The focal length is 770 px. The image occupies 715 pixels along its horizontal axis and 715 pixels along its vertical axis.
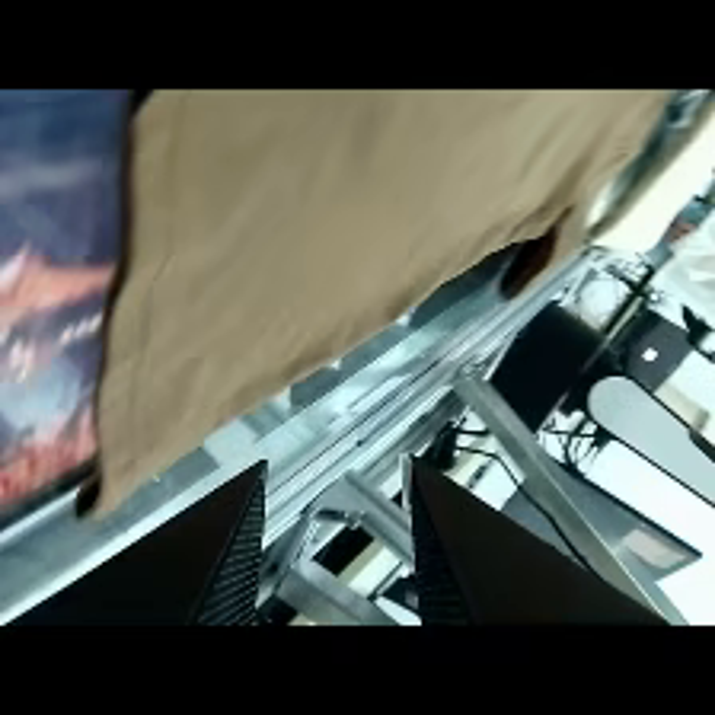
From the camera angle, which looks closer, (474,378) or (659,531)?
(474,378)

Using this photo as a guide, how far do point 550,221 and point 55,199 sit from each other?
0.457 m

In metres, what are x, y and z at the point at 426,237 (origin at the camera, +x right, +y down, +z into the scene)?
(0.046, -0.066, 0.383)

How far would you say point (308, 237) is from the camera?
28.2 centimetres

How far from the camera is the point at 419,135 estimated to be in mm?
300

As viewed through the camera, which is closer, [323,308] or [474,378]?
[323,308]

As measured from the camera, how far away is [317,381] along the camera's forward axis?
0.418 meters

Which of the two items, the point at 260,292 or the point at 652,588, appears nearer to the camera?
the point at 260,292

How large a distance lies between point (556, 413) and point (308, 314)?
50.1 cm

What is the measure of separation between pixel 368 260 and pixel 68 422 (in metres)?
0.157

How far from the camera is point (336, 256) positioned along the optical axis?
0.313 metres

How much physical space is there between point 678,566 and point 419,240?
1381 mm

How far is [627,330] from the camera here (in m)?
2.986

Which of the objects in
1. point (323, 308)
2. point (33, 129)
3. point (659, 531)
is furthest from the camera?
point (659, 531)

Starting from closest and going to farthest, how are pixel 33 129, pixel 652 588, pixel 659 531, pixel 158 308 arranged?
pixel 33 129, pixel 158 308, pixel 652 588, pixel 659 531

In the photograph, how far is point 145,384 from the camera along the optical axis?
0.260m

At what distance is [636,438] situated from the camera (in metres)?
0.746

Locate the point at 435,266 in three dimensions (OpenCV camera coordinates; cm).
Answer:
(5.7, -5.7, 42.6)

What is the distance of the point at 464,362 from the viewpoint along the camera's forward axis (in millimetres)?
652

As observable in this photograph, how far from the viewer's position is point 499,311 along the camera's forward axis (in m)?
0.690

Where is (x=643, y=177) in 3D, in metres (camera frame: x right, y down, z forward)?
(0.343, -0.214, 0.849)

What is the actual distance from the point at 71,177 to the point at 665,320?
9.856 ft

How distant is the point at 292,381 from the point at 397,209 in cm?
9.7
